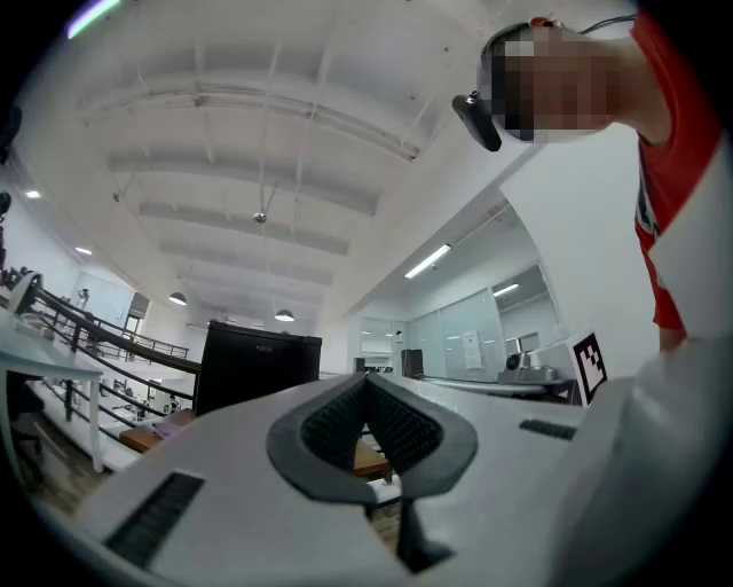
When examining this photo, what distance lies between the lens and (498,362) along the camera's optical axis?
7.954ft

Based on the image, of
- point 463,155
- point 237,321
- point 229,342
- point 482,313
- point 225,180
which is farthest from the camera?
point 237,321

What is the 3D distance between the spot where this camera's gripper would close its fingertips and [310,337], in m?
0.59

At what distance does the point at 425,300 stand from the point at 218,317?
27.569 feet

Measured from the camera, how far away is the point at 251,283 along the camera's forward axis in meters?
5.34

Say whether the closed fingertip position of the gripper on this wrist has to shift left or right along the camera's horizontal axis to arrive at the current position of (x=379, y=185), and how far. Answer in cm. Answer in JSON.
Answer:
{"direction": "right", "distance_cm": 21.4}

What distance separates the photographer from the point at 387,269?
2174 millimetres

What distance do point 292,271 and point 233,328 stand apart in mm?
4821

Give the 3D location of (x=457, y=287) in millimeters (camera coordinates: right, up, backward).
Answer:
(2015, 85, -3562)

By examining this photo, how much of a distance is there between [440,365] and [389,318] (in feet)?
7.15

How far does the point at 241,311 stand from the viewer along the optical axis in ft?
22.82

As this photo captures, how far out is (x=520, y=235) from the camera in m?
2.37

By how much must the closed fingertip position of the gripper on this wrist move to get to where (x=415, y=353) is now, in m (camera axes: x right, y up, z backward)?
(0.473, -0.565, -1.505)

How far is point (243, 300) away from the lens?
251.49 inches

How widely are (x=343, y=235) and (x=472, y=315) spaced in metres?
3.30

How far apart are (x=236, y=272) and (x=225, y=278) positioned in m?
0.72

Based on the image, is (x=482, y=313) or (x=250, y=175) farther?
(x=482, y=313)

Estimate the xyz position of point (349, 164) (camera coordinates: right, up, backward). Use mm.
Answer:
(-248, 1915, -2270)

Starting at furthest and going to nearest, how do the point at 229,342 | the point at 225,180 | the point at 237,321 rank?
the point at 237,321
the point at 225,180
the point at 229,342

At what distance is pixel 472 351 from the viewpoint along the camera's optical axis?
9.733 feet

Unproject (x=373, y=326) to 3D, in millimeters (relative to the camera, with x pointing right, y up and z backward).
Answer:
(219, -1011, -4896)

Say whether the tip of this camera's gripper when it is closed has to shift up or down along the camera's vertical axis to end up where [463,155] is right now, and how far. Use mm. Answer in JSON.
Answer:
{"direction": "up", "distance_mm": 1286}

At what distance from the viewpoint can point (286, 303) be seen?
6.64 metres

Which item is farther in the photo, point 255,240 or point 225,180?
point 255,240

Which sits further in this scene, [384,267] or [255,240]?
[255,240]

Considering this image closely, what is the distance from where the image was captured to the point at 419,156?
6.132ft

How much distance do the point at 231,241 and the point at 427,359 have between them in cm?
580.4
